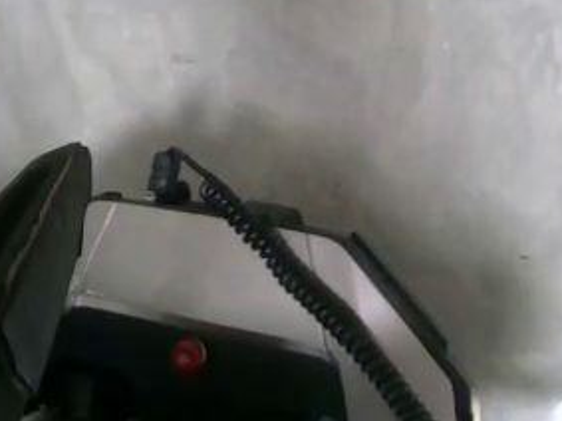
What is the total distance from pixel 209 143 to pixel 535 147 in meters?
0.364

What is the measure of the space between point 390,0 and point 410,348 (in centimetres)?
40.7

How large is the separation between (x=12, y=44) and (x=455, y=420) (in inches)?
28.22

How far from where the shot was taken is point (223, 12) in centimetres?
77.6

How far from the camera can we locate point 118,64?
32.12 inches

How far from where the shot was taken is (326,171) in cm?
73.5

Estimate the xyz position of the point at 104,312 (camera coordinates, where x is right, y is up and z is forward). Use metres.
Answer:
(-0.147, -0.084, 0.553)

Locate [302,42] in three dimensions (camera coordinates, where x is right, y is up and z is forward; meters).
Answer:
(0.025, 0.193, 0.745)

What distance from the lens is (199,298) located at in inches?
20.76

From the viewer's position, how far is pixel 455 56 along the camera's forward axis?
2.270 feet

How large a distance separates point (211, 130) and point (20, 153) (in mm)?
271

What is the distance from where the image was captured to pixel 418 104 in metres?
0.703

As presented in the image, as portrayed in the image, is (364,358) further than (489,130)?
No

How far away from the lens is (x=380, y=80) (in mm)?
717

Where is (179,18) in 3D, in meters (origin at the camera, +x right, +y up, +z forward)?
(-0.124, 0.235, 0.792)

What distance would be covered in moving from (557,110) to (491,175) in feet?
0.305

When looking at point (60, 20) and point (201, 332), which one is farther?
point (60, 20)

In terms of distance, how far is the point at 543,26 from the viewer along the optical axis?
66.5 cm

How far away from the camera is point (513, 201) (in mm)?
670

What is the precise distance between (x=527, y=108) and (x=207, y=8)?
38.7cm
